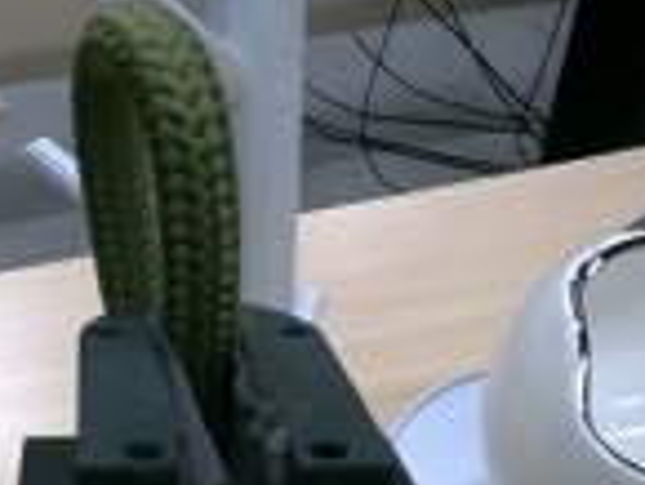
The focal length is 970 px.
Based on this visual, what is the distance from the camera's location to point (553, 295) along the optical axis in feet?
0.913

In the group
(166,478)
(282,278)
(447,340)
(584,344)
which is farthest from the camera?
(447,340)

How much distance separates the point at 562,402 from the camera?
254 millimetres

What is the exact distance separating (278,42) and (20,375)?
0.888 feet

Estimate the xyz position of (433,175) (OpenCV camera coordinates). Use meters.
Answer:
(0.197, -0.122, 1.920)

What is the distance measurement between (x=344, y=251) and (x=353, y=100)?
5.212ft

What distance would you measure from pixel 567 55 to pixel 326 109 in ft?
1.985

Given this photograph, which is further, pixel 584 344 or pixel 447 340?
pixel 447 340

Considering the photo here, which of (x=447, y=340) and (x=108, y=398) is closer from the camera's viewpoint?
(x=108, y=398)

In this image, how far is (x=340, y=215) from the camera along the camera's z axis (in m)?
0.543

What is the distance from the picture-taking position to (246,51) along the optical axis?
0.566ft

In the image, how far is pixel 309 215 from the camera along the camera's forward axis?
54.2 cm

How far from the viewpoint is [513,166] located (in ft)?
6.437

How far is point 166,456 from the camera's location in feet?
0.250

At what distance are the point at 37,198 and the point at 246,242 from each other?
1.794 meters

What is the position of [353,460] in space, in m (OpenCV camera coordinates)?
(0.002, 0.018, 0.079)

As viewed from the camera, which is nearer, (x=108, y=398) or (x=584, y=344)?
(x=108, y=398)

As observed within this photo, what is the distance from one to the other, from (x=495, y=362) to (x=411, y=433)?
82mm

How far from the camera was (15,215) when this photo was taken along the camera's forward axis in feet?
5.950

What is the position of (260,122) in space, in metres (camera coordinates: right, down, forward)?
(-0.012, -0.022, 0.179)

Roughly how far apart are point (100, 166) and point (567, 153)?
1.569 meters

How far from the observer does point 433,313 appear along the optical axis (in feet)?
1.519

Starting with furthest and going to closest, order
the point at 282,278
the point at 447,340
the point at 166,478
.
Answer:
the point at 447,340, the point at 282,278, the point at 166,478
